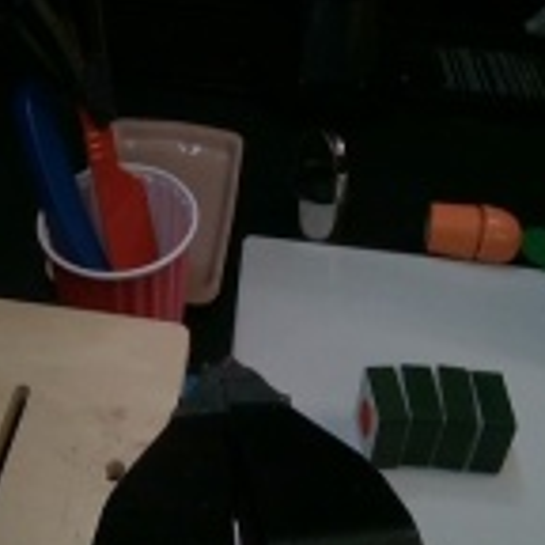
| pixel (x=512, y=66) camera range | 80 cm. |
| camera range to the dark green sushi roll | 36 cm. |
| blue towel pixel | Not in frame. |
